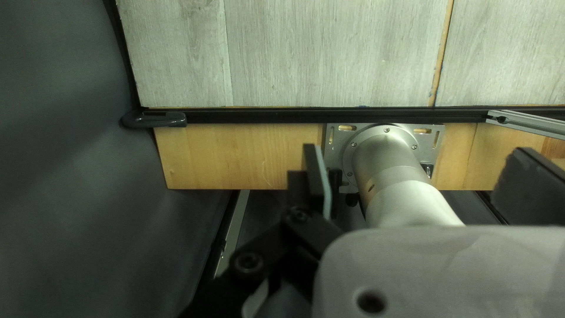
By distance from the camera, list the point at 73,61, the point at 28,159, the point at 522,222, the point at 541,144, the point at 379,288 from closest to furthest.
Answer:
1. the point at 379,288
2. the point at 522,222
3. the point at 28,159
4. the point at 73,61
5. the point at 541,144

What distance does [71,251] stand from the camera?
1.197ft

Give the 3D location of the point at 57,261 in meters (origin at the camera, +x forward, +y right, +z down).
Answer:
(0.347, -0.244, 0.111)

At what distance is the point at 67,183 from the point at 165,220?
205 mm

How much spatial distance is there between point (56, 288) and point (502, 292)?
41.2cm

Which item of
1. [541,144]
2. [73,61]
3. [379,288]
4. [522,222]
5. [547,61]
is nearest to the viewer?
[379,288]

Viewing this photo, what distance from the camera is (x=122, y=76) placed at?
0.48 metres

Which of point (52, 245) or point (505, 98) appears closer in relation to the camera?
point (52, 245)

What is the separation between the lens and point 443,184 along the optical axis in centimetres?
54.7

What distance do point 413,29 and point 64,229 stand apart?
1.667ft

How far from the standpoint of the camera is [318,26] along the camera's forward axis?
0.44 meters

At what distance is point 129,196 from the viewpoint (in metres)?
0.47

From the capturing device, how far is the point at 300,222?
104 millimetres

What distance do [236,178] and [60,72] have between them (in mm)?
294

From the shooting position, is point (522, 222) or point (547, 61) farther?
point (547, 61)

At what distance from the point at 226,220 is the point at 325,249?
72.0cm

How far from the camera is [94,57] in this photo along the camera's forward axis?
42.9cm

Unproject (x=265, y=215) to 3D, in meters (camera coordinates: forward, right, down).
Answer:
(0.814, -0.036, 0.143)

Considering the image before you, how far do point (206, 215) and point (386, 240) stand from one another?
2.181ft

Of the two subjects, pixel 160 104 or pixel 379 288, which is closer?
pixel 379 288

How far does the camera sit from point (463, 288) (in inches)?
2.64

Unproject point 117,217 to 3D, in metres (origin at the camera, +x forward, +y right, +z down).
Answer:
(0.443, -0.227, 0.081)

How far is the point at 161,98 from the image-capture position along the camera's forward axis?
0.50m
